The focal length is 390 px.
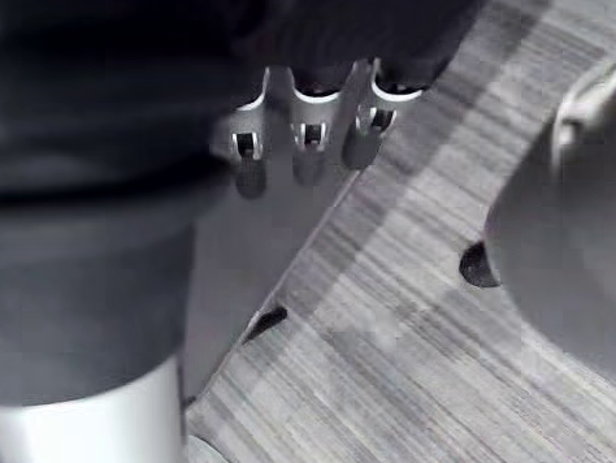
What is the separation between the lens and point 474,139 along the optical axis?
616 mm

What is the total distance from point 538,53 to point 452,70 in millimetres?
105

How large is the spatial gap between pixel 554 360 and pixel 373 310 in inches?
10.11

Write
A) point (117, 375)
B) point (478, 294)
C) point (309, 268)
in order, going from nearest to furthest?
point (117, 375)
point (478, 294)
point (309, 268)

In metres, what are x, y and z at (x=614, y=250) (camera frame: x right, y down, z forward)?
(0.072, 0.005, 0.102)

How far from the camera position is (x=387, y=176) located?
66.4cm

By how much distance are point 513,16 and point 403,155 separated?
0.223m

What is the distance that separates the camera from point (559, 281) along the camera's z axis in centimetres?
12.0

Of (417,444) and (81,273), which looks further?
(417,444)

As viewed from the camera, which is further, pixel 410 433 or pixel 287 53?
pixel 410 433

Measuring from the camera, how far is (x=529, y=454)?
1.946ft

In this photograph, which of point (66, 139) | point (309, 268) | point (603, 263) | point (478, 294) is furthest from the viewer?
point (309, 268)

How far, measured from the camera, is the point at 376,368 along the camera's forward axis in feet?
2.230

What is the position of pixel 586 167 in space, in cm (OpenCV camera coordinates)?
(6.9, -1.6, 10.9)

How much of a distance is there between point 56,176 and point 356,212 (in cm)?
64.7

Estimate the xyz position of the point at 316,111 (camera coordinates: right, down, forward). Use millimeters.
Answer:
(2, -41, 138)

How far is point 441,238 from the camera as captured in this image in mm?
638

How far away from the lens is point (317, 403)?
28.48 inches

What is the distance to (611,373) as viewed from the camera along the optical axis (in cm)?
12.3

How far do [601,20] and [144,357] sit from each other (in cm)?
69.3

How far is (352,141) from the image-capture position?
0.165 meters

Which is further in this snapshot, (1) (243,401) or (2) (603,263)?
(1) (243,401)

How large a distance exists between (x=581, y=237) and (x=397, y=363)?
0.604 metres
